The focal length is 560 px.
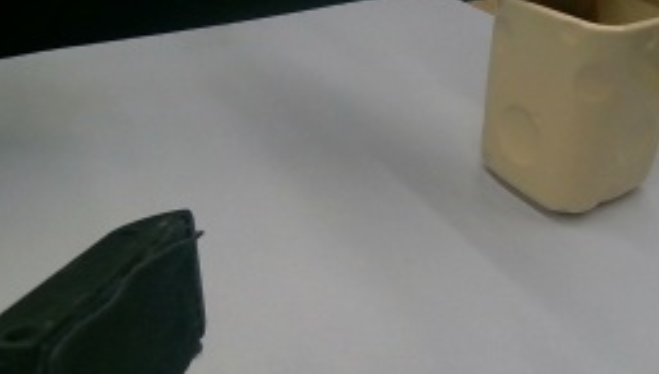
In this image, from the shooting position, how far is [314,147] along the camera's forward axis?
375mm

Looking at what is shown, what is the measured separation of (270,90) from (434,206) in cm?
18.7

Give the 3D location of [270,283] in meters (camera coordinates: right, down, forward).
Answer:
(-0.027, 0.046, 0.274)

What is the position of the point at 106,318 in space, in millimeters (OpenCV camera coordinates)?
(-26, 16, 70)

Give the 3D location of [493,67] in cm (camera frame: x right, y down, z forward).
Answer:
(8.9, -6.5, 29.4)

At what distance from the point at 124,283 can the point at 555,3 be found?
0.850 ft

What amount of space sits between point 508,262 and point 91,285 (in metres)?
0.23

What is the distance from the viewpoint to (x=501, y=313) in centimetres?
24.5

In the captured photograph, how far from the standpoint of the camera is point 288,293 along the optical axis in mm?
268

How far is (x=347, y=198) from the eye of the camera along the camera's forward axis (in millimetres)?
325

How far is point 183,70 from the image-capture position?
48.1cm

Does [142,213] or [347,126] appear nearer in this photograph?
[142,213]

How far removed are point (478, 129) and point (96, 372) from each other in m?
0.35

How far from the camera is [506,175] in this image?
315 mm

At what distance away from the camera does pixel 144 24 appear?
68.1 centimetres

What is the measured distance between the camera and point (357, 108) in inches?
16.31

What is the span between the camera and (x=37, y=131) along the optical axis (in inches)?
16.09

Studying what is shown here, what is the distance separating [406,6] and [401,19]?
44mm

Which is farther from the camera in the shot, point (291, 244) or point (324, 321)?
point (291, 244)

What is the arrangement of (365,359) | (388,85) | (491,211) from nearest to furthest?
1. (365,359)
2. (491,211)
3. (388,85)

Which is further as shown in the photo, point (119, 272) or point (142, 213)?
point (142, 213)

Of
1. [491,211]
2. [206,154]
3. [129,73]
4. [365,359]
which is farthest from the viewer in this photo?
[129,73]

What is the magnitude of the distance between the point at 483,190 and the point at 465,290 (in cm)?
8.4
